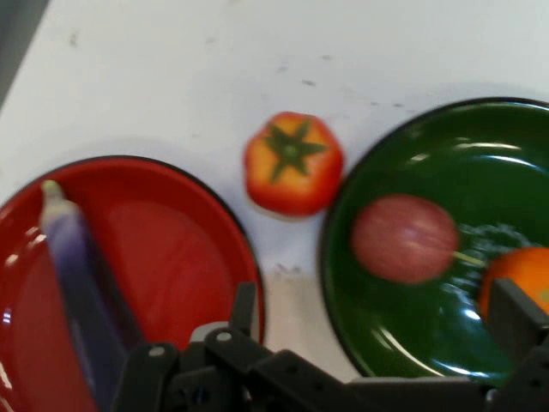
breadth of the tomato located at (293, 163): 68 mm
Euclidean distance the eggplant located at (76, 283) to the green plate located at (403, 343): 236 mm
